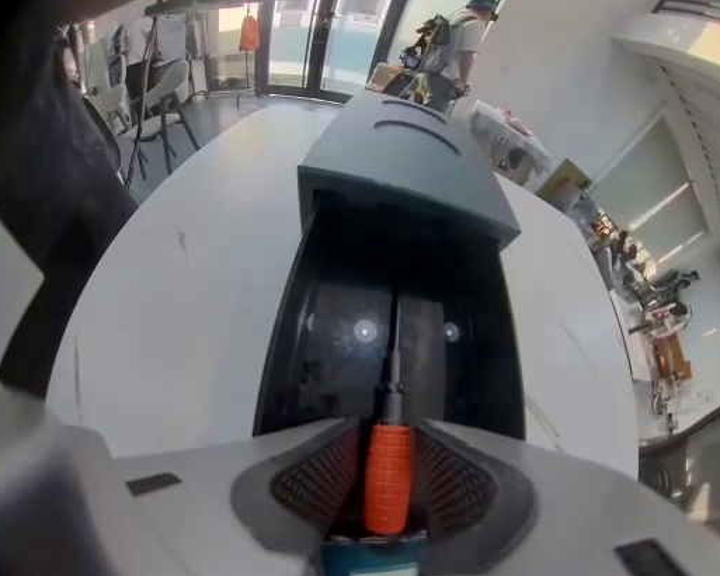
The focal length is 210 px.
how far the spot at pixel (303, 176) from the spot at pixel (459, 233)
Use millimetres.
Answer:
Around 115 mm
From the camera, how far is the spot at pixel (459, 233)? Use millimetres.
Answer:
Around 146 mm
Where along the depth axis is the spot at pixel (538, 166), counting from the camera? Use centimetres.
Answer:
Around 109.6 cm
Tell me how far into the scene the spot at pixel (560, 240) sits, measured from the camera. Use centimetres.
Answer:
Around 27.7 cm
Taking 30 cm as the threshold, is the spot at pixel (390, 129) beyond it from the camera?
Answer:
No
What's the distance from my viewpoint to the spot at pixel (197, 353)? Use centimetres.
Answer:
Around 13.2 cm
